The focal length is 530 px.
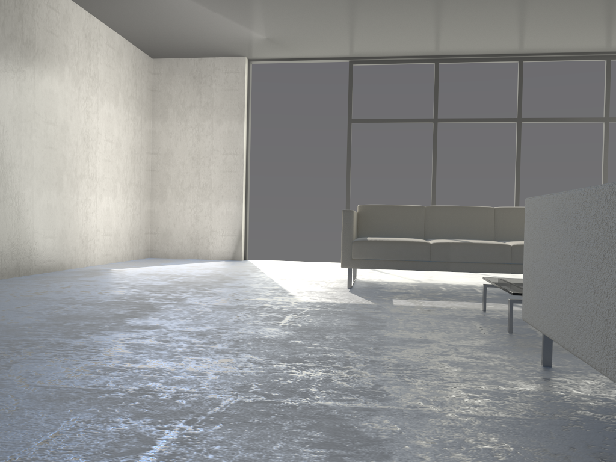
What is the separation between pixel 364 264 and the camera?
399 cm

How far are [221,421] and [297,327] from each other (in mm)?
1195

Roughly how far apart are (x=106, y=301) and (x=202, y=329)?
1.02m

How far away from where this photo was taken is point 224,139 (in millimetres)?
6567

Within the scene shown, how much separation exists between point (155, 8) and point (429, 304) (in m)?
3.84

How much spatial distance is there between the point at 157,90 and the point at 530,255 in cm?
583

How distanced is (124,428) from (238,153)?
217 inches

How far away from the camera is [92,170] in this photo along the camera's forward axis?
17.6ft

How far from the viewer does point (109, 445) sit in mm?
1148

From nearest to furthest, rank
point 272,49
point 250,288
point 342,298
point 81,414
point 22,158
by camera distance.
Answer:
1. point 81,414
2. point 342,298
3. point 250,288
4. point 22,158
5. point 272,49

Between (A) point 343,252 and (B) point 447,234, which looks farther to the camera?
(B) point 447,234

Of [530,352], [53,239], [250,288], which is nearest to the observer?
[530,352]

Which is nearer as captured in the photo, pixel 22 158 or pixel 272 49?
pixel 22 158

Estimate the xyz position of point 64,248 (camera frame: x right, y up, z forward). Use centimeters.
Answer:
(-225, -16, 492)

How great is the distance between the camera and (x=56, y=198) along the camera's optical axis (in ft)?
15.7

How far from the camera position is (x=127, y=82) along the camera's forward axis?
6039 mm

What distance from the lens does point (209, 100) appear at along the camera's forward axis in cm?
659

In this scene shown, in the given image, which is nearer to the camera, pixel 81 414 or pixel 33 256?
pixel 81 414

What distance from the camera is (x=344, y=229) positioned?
13.1 feet

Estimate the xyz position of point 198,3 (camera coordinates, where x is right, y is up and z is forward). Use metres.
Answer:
(-1.02, 2.11, 4.95)

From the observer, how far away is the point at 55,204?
15.7 feet

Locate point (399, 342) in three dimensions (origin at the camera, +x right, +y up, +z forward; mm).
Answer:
(380, -462, 2209)

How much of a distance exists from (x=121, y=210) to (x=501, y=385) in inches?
203
